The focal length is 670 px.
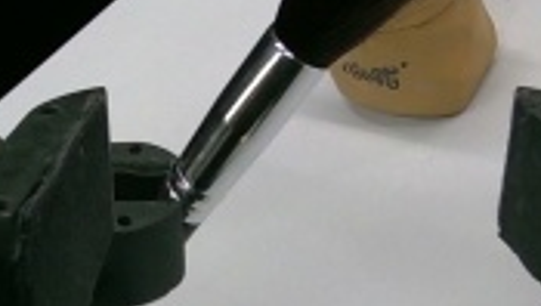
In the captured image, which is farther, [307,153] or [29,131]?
[307,153]

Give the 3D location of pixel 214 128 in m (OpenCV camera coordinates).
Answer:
(-0.011, -0.005, 0.135)

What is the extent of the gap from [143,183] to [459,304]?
0.514 ft

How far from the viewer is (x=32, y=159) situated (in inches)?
3.28

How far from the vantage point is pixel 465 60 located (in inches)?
12.34

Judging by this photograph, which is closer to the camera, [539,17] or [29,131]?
[29,131]

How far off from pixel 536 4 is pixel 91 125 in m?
0.33

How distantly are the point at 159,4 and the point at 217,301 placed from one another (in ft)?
1.06

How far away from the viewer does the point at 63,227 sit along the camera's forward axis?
84 mm

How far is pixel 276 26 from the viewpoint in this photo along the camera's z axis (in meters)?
0.12

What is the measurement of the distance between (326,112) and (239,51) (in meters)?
0.11

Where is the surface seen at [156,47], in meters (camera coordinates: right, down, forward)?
(-0.087, -0.080, 0.505)

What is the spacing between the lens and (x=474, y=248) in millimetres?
274

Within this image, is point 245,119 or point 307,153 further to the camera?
point 307,153

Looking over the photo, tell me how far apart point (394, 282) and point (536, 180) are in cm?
19.8

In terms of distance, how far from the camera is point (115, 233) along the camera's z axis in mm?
134

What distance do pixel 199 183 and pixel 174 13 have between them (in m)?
0.42

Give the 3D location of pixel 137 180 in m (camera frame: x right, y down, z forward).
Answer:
(-0.030, 0.006, 0.150)

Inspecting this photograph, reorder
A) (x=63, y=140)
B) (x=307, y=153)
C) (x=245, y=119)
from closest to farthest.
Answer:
(x=63, y=140)
(x=245, y=119)
(x=307, y=153)

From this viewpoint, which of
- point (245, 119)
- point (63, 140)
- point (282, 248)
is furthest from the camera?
point (282, 248)

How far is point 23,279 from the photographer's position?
73 millimetres

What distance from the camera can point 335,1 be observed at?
0.373 ft

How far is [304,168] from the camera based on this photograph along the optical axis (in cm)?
34.7
